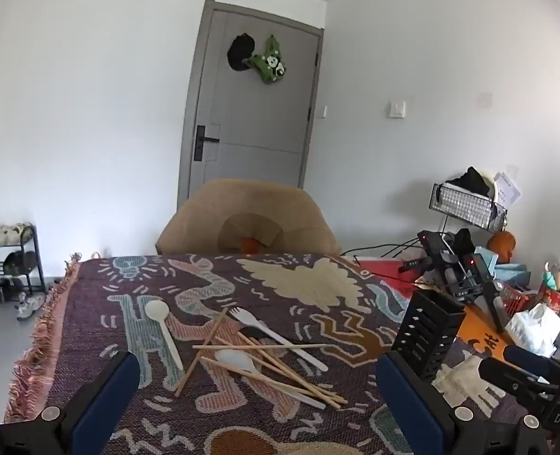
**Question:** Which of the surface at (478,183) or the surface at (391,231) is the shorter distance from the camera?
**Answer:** surface at (478,183)

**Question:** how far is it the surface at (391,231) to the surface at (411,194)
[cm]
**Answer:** 20.3

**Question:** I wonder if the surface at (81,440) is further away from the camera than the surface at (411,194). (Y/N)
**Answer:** N

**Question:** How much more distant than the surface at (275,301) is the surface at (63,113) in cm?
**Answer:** 73.8

